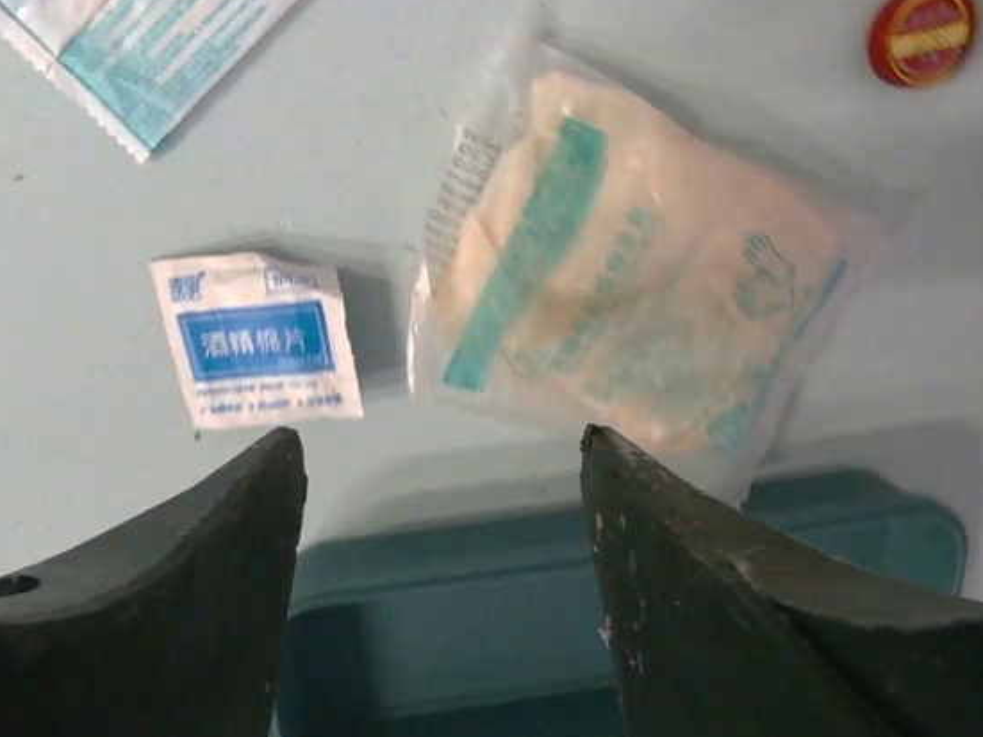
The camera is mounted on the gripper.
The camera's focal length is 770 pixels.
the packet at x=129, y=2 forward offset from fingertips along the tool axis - 93 mm
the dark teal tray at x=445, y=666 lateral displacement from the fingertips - Right 1 mm
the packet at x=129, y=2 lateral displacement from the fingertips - Left 72 mm
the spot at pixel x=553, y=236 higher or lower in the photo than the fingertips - Higher
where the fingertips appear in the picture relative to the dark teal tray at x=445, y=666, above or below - Above
